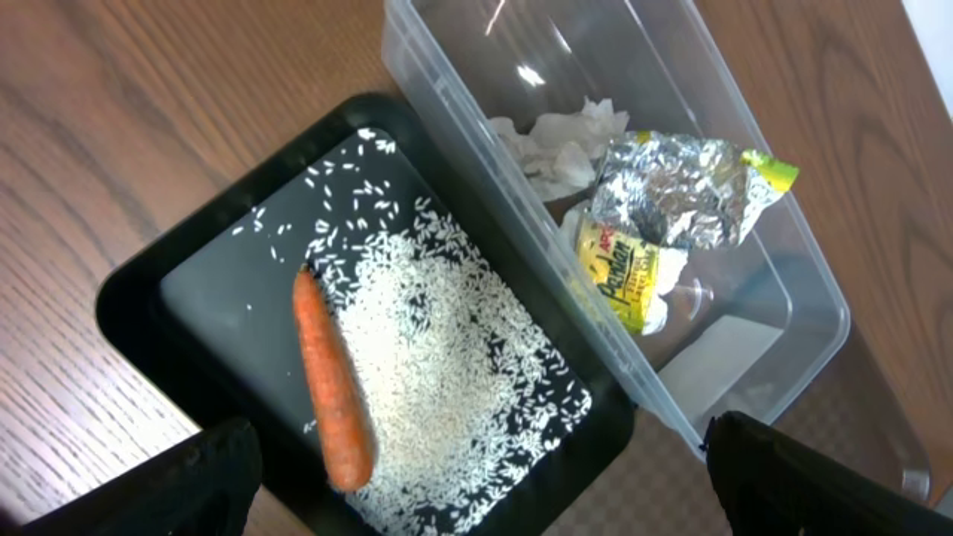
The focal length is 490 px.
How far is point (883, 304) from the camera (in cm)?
43.7
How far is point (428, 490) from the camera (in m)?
0.316
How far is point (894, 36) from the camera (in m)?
0.423
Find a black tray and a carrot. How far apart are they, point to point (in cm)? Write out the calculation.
Black tray: pixel (219, 374), depth ≈ 27.6 cm
Carrot: pixel (335, 399), depth ≈ 27.3 cm
Offset in the image plane ≈ 6.9 cm
Depth offset = 27.6 − 27.3 = 0.3 cm
Straight-line distance = √(offset in the image plane² + depth offset²) = √(6.9² + 0.3²) = 6.9 cm
